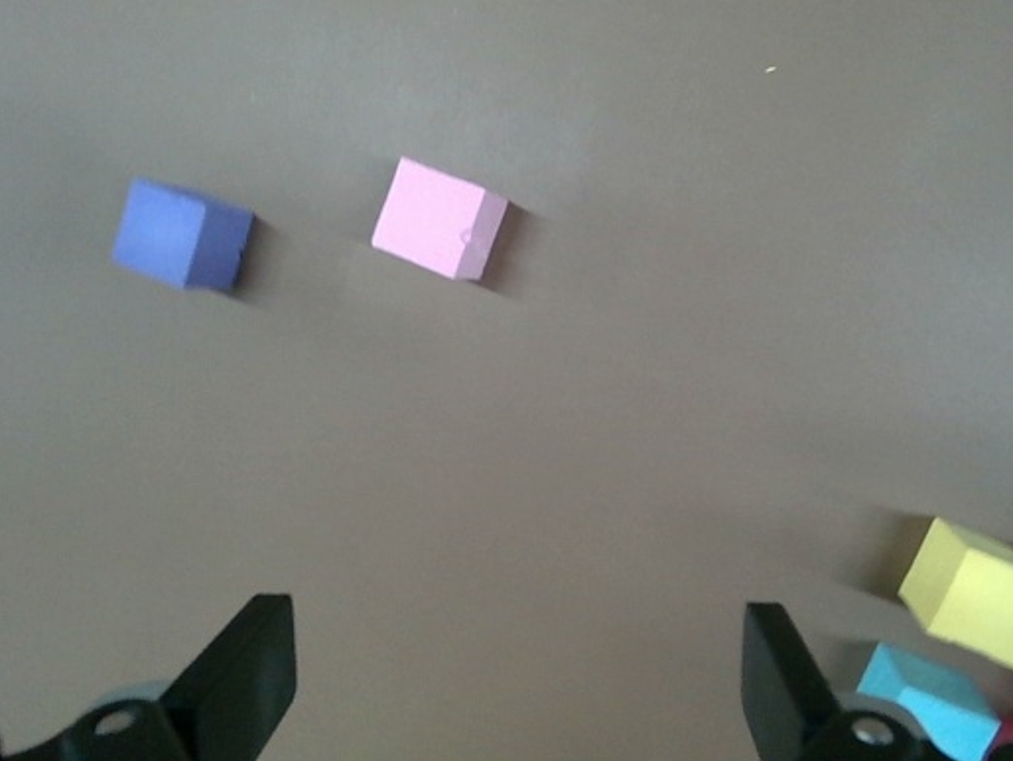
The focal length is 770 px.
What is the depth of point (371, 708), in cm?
59.6
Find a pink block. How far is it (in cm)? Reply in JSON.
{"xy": [436, 221], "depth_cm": 48.2}
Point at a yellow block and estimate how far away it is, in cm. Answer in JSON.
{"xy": [976, 590], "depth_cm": 45.8}
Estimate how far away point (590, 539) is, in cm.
55.3
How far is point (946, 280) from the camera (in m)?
0.498
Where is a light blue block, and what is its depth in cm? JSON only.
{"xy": [182, 237], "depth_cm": 51.4}
